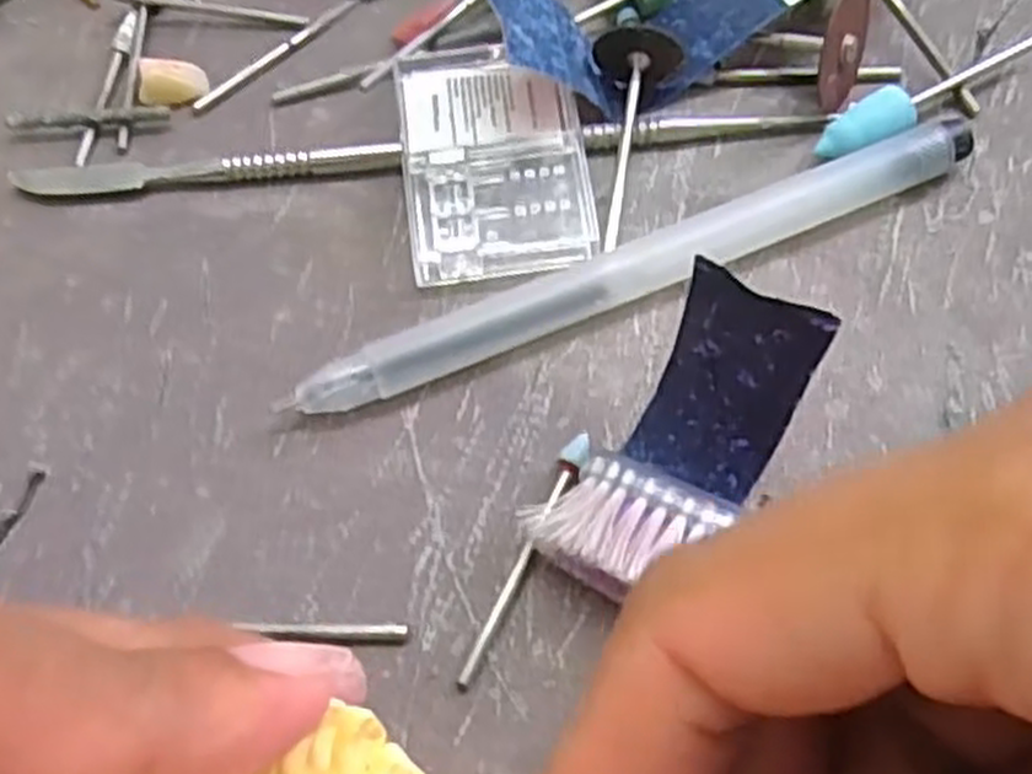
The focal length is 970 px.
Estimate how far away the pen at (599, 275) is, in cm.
16.7
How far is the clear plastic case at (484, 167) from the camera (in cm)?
17.8
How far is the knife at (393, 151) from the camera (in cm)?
18.4
